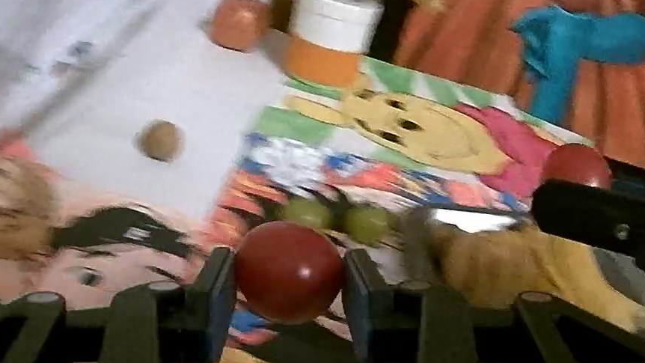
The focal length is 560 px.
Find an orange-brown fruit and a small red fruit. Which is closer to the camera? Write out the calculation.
Orange-brown fruit: pixel (240, 22), depth ≈ 57.5 cm
Small red fruit: pixel (289, 270), depth ≈ 14.5 cm
Compare the depths: 14.5 < 57.5
Closer to the camera: small red fruit
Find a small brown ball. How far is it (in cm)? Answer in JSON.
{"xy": [160, 141], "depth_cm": 36.3}
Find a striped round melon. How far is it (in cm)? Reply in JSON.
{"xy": [3, 216], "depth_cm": 22.7}
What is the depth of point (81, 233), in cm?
28.4
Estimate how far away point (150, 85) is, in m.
0.466
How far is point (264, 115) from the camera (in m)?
0.468
